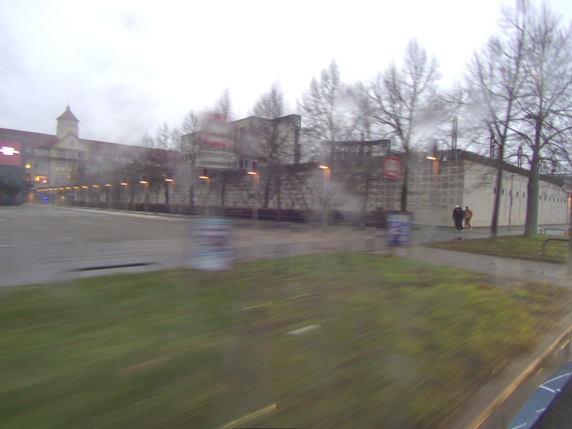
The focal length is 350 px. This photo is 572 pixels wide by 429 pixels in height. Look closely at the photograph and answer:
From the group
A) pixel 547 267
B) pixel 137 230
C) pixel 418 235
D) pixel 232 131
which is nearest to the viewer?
pixel 232 131

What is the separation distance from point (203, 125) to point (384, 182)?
1245 inches

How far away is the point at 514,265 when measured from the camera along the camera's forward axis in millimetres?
9972

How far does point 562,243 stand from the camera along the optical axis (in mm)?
15354

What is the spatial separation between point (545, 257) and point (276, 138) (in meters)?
18.6

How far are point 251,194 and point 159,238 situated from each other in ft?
128

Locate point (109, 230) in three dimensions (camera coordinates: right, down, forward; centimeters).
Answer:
(-779, 66, 1522)

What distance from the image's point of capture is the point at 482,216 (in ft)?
107

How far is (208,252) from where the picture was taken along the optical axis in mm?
9925

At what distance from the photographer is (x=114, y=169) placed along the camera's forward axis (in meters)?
54.5

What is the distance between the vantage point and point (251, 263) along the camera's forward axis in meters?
8.00

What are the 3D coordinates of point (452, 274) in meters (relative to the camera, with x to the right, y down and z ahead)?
(3.53, 1.23, 7.80)

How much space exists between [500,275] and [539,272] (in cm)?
149

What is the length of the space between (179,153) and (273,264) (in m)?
39.7

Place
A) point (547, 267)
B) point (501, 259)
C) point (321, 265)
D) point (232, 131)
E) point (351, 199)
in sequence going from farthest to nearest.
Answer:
1. point (351, 199)
2. point (501, 259)
3. point (547, 267)
4. point (321, 265)
5. point (232, 131)

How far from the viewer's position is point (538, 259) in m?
11.1

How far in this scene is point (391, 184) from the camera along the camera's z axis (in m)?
34.8

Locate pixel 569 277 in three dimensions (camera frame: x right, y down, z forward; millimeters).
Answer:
(6504, 1389, 8566)

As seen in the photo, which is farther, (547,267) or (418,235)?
(418,235)

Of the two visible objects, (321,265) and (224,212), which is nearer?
(321,265)

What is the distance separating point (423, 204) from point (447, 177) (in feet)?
9.88

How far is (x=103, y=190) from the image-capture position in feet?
200

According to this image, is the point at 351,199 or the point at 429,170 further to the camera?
the point at 351,199
